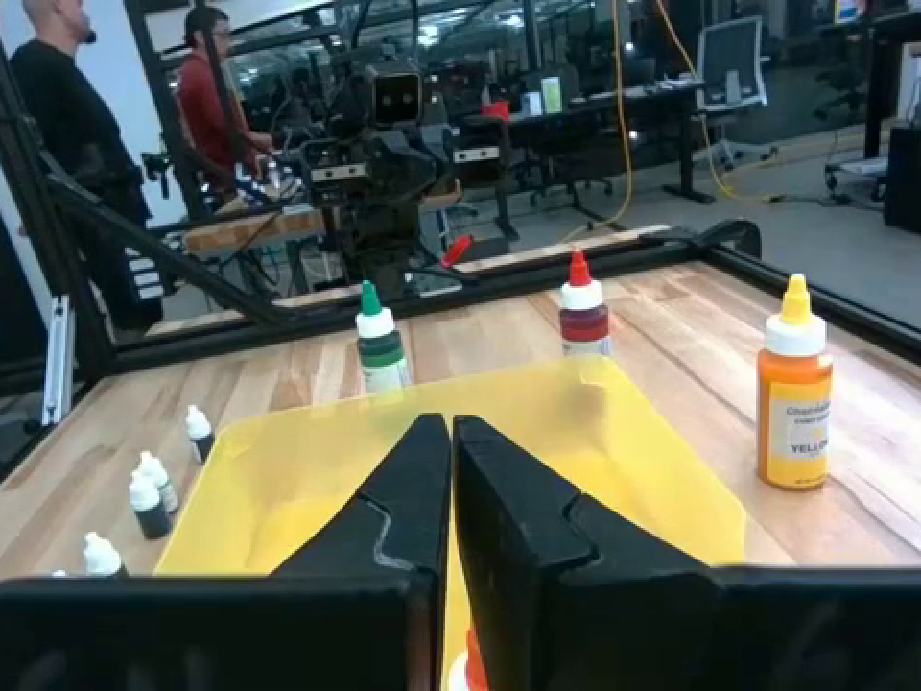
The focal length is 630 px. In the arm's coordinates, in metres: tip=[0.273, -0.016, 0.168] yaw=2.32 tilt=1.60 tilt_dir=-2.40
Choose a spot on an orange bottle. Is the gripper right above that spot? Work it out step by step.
Orange bottle: at (793, 405)
Going straight down, the gripper lands: below the image
Error right in the image ~ 0.177 m
Error up in the image ~ 0.202 m
Image right, in the arm's axes = (cos(yaw), sin(yaw)) = (cos(2.32), sin(2.32)) = (-0.681, 0.732)
Image up, in the arm's axes = (-sin(yaw), cos(yaw)) = (-0.732, -0.681)
Move = error right * image right + error up * image up = 0.177 * (-0.681, 0.732) + 0.202 * (-0.732, -0.681) = (-0.268, -0.008) m
Target = tip + move = (0.273, -0.016) + (-0.268, -0.008) = (0.005, -0.024) m
Length of the move = sqrt((-0.268)**2 + (-0.008)**2) = 0.268 m
Lined up (within 0.02 m)? 0.268 >= 0.02, so no
